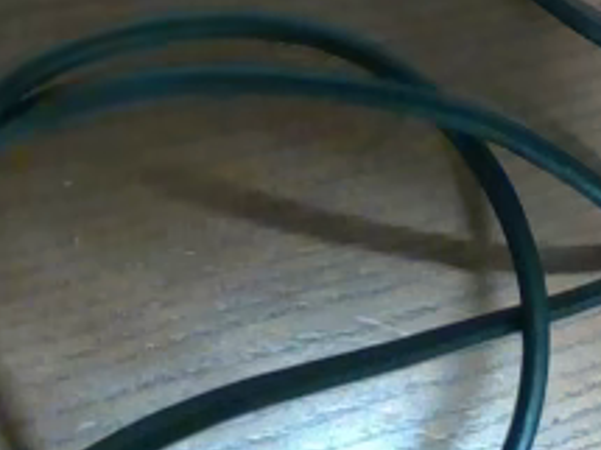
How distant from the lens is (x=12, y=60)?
159 mm

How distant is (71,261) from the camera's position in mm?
160

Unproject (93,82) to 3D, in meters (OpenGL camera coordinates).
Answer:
(-0.032, 0.023, -0.160)

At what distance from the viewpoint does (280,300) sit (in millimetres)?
163

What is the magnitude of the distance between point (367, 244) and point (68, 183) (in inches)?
1.94

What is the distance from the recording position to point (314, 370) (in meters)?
0.162

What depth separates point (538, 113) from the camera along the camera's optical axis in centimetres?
16.5

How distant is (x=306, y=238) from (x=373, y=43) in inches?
1.43

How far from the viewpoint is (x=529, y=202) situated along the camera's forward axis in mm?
166

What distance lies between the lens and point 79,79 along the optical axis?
0.160 m

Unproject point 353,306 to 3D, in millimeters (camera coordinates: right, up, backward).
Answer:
(10, -14, -164)

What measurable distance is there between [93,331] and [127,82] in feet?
0.134

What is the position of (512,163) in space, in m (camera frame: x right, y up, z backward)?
(0.039, 0.011, -0.165)

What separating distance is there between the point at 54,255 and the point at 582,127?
9.4 centimetres

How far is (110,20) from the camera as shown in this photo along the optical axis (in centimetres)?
16.0

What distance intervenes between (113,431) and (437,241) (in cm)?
6.3

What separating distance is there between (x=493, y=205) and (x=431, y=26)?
1.35 inches

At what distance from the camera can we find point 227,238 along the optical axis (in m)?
0.162
